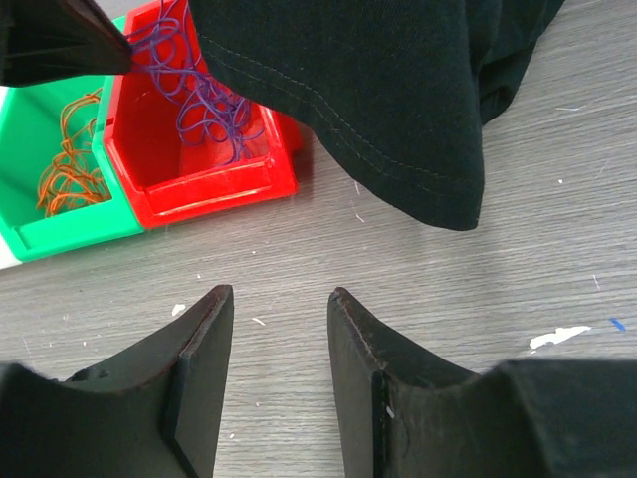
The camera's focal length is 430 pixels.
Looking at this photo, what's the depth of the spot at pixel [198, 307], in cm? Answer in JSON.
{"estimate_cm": 11.9}
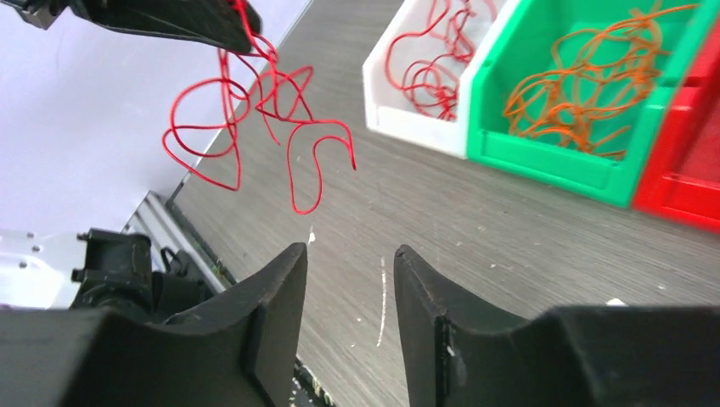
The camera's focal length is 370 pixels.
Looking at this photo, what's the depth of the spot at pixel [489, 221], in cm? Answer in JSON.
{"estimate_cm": 30.7}
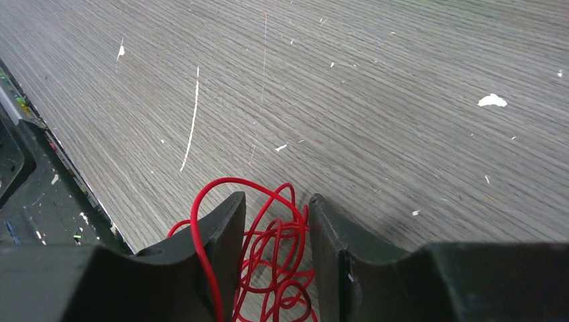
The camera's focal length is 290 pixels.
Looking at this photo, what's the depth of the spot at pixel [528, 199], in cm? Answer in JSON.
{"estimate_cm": 11.9}
